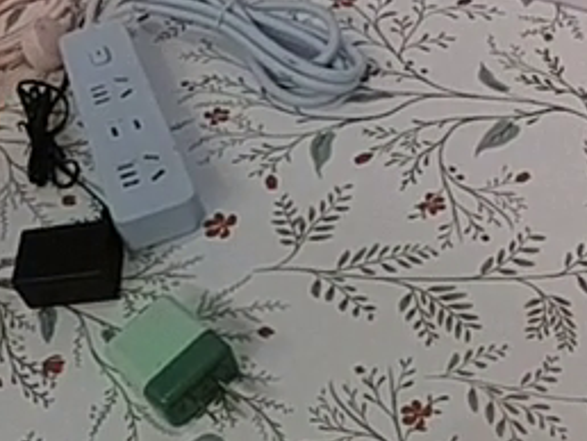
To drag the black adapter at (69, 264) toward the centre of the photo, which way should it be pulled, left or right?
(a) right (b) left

(a)

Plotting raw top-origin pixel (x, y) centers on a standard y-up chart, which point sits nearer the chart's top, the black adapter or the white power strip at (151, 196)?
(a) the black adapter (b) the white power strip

(a)

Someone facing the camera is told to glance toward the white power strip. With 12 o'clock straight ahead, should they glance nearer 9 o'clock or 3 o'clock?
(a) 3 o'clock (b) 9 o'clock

(a)

